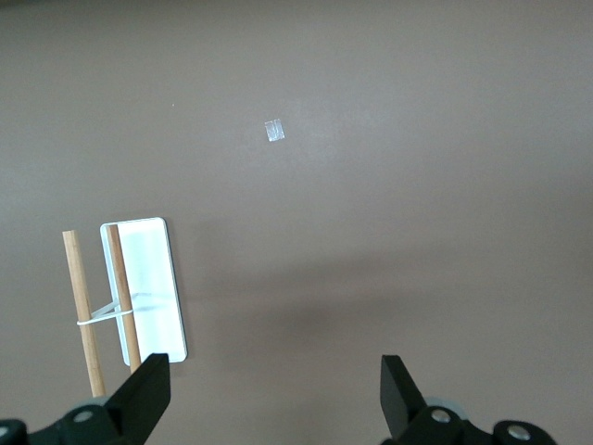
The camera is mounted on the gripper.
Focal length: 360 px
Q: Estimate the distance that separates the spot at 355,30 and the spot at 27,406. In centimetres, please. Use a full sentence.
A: The distance from the spot at 355,30 to the spot at 27,406 is 81.7 centimeters.
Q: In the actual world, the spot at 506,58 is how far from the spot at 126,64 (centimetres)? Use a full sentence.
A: The straight-line distance between the spot at 506,58 and the spot at 126,64 is 56.1 centimeters.
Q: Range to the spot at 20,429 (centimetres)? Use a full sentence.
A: The distance from the camera to the spot at 20,429 is 9.7 centimeters.
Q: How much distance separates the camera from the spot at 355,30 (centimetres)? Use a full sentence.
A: The range from the camera to the spot at 355,30 is 51.8 centimeters.
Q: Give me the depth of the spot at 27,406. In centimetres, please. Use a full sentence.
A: The camera is separated from the spot at 27,406 by 61.6 centimeters.
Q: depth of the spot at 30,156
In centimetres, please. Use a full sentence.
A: In this image, the depth of the spot at 30,156 is roughly 56.8 centimeters.
